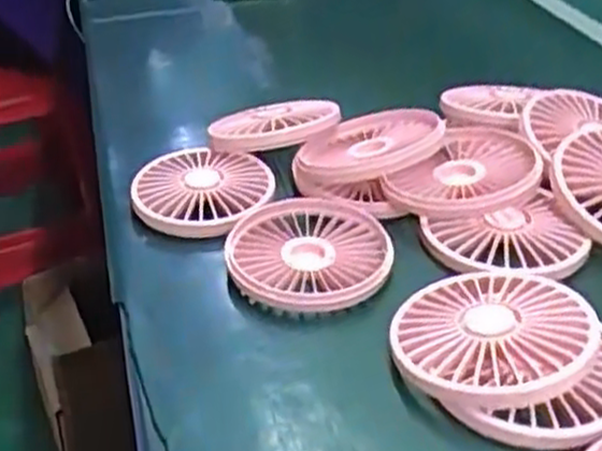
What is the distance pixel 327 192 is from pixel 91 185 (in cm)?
91.6

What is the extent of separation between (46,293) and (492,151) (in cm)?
83.5

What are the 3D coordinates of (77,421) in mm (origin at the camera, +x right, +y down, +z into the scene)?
(-281, 248, 1019)

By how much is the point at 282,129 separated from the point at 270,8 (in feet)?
1.13

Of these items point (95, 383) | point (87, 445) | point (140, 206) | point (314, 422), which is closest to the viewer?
point (314, 422)

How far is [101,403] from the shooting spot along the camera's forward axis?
3.172 feet

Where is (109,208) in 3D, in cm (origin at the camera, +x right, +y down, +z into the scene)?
(-11.8, -1.0, 49.7)

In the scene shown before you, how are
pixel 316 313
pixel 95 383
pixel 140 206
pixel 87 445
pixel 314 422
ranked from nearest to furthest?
pixel 314 422 < pixel 316 313 < pixel 140 206 < pixel 95 383 < pixel 87 445

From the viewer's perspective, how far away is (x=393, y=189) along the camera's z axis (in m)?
0.48

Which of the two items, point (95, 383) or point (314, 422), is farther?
point (95, 383)

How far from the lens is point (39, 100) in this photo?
1.25 meters

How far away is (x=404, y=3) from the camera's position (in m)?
0.96

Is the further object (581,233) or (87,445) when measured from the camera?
(87,445)

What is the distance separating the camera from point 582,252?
45.3 cm

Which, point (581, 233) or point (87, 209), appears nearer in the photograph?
point (581, 233)

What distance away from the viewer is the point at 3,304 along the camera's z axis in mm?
1355

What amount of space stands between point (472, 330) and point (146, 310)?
16.3 centimetres

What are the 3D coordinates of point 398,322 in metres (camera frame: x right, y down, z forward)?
(0.046, 0.046, 0.402)

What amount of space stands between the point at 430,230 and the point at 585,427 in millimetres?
149

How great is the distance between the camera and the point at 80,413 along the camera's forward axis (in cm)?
100.1

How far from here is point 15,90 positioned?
1216 millimetres

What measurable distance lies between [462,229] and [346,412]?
14.4cm

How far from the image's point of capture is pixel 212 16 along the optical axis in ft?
2.69
